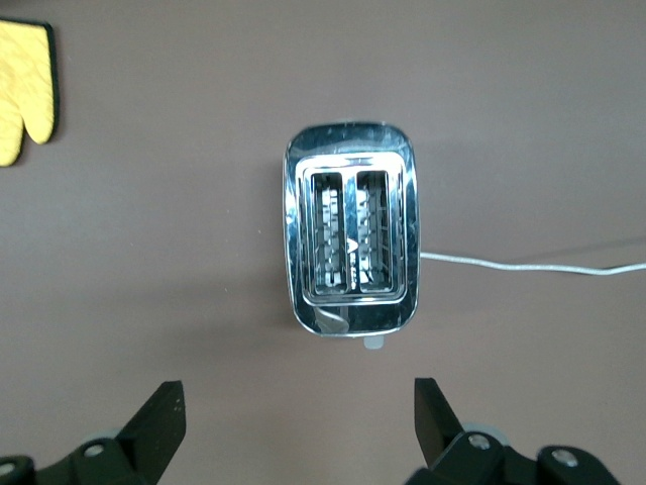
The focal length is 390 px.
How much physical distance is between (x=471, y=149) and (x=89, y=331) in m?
0.69

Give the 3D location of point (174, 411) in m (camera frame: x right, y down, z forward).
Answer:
(-0.057, 0.063, 0.146)

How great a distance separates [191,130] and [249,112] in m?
0.10

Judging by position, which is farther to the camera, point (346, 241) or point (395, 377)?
point (395, 377)

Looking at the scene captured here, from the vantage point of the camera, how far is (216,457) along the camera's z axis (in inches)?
26.19

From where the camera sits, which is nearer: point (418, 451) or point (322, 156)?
point (322, 156)

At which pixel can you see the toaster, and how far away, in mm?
[350,231], 451 mm

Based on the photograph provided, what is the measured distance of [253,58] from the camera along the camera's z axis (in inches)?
23.89

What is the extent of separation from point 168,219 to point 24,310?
28.9cm

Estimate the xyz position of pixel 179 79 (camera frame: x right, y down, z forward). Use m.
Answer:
(-0.230, -0.259, 0.611)

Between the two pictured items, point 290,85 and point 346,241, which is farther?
point 290,85

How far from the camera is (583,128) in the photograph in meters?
0.61

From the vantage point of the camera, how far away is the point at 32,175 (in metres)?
0.63

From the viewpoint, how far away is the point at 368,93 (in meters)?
0.61

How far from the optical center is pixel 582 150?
611mm

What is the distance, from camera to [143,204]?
628mm

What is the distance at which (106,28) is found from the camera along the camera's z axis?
606mm
